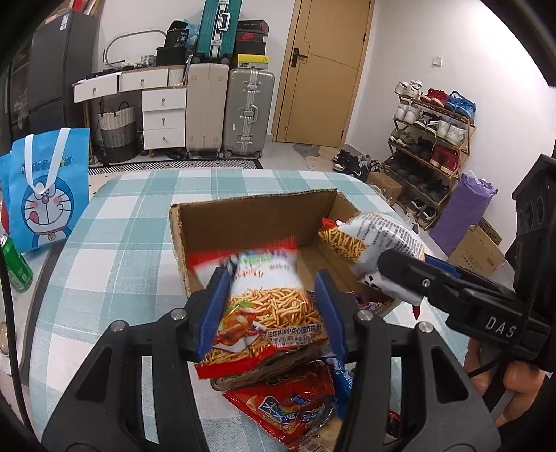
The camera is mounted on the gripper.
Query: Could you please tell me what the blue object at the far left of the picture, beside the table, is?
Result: It is a blue bag with white handles and a round picture on its front.
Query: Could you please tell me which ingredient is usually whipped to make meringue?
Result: Egg whites, usually with sugar.
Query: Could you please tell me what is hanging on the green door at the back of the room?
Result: The door is actually light brown wood, with nothing hanging on it.
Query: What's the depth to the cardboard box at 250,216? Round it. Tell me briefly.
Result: I'd estimate 0.3 m.
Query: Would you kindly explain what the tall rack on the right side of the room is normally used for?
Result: It is normally used for storing and organising shoes.
